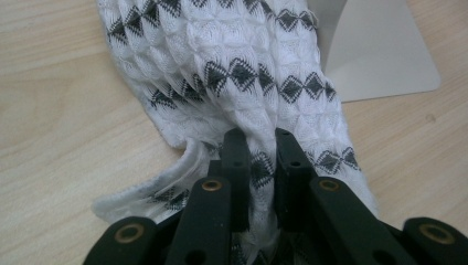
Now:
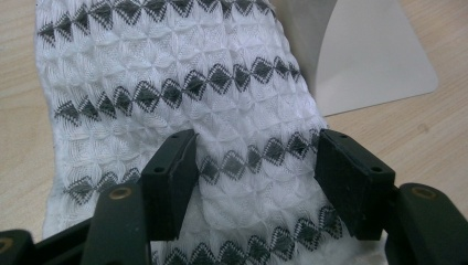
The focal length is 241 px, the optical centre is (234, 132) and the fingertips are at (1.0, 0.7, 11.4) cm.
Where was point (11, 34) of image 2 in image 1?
[42, 10]
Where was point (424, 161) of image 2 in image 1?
[431, 148]
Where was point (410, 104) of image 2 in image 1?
[417, 96]
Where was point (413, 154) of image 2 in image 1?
[421, 141]
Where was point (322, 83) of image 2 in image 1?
[332, 71]
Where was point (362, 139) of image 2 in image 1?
[374, 125]
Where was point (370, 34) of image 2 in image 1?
[378, 30]
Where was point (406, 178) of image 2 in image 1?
[415, 163]
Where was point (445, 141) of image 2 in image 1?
[451, 131]
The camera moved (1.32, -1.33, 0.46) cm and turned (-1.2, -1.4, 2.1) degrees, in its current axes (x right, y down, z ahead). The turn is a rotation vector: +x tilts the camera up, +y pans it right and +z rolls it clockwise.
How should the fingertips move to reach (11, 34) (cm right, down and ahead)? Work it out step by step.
Match in image 1: (42, 10)
Lens distortion: small
With the camera's turn undone = (42, 10) rotated by (1.2, 1.4, -2.1) degrees = (45, 13)
Shift in x = 45 − 11 = 34 px
Pixels from centre = 45 − 234 = -189 px
Depth = (focal length × move right − pixels from centre × move ahead) ÷ shift = (241 × 1.32 − (-189) × 0.46) ÷ 34 = (318.12 − (-86.94)) ÷ 34 = 405.06 ÷ 34 = 11.9 cm
Right of the camera = (x − centre x) × depth ÷ focal length = (11 − 234) × 11.9 ÷ 241 = -11.0 cm
Down from the camera = (y − centre y) × depth ÷ focal length = (34 − 132) × 11.9 ÷ 241 = -4.8 cm
From the fingertips = (right, down, depth) − fingertips = (-11.0, -4.8, 11.9) − (1.0, 0.7, 11.4) = (-12.0, -5.5, 0.5) cm
Is that point where the fingertips would close? no
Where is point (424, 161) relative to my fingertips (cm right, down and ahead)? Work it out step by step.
Match in image 1: (431, 148)
Lens distortion: small
With the camera's turn undone = (431, 148) rotated by (1.2, 1.4, -2.1) degrees = (441, 136)
Shift in y = 136 − 161 = -25 px
Pixels from centre = 136 − 132 = 4 px
Depth = (focal length × move down − pixels from centre × move ahead) ÷ shift = (241 × (-1.33) − 4 × 0.46) ÷ (-25) = (-320.53 − 1.84) ÷ (-25) = -322.37 ÷ (-25) = 12.9 cm
Right of the camera = (x − centre x) × depth ÷ focal length = (424 − 234) × 12.9 ÷ 241 = 10.2 cm
Down from the camera = (y − centre y) × depth ÷ focal length = (161 − 132) × 12.9 ÷ 241 = 1.6 cm
From the fingertips = (right, down, depth) − fingertips = (10.2, 1.6, 12.9) − (1.0, 0.7, 11.4) = (9.2, 0.9, 1.5) cm
Is that point where the fingertips would close? no
